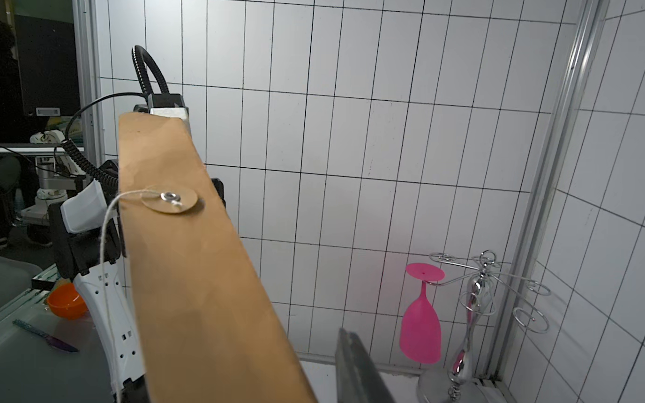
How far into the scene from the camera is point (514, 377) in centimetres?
82.8

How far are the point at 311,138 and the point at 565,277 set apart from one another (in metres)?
0.578

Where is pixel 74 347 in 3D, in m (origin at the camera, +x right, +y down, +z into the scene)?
(-0.593, 0.323, 0.728)

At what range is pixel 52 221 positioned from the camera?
0.511 metres

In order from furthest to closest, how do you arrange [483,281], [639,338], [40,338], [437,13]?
[40,338], [483,281], [437,13], [639,338]

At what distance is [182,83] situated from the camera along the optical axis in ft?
2.149

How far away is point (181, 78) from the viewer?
65.1cm

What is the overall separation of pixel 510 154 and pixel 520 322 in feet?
1.197

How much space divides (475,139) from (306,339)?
632mm

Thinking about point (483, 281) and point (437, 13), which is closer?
point (437, 13)

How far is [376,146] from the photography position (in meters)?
0.719

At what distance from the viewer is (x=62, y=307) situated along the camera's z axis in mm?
772

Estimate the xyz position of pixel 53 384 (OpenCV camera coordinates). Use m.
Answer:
(-0.571, 0.360, 0.650)

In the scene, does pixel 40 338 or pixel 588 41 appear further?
pixel 40 338

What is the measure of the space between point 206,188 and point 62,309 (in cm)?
88.0

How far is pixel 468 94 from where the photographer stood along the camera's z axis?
27.15 inches

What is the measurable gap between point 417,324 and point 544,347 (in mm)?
280

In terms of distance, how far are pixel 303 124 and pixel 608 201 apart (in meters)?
0.575

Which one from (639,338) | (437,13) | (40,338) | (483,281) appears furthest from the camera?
(40,338)

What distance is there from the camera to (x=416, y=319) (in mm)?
699

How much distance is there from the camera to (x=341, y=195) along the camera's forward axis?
2.476 feet

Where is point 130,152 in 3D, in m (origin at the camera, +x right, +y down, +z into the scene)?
(-0.131, -0.031, 0.200)

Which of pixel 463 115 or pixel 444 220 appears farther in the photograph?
pixel 444 220
